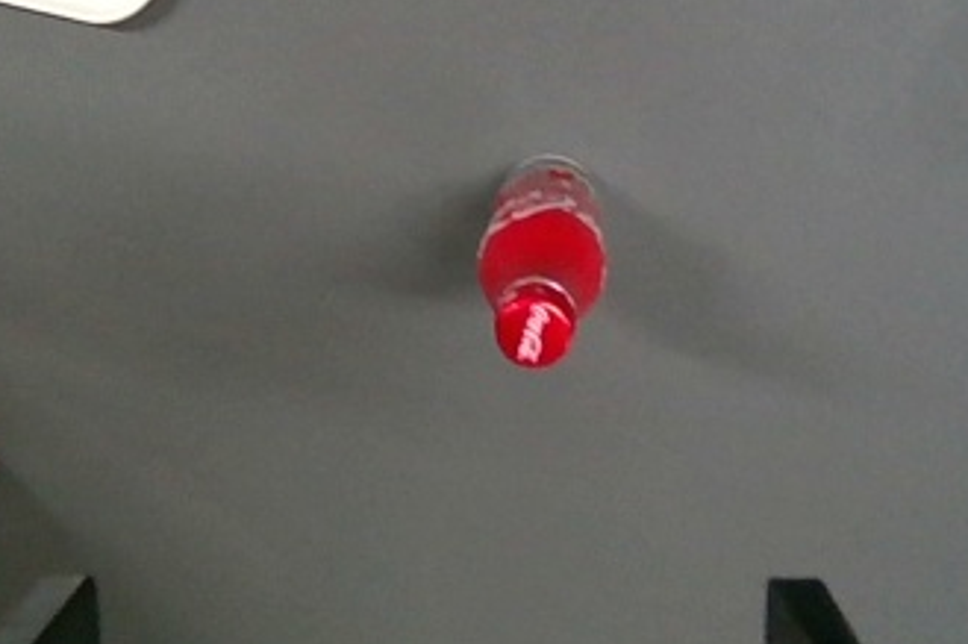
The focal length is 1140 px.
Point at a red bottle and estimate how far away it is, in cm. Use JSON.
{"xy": [545, 254], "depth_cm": 43.2}
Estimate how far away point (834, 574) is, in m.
0.610
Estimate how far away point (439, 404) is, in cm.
60.5
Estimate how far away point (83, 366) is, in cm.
61.7
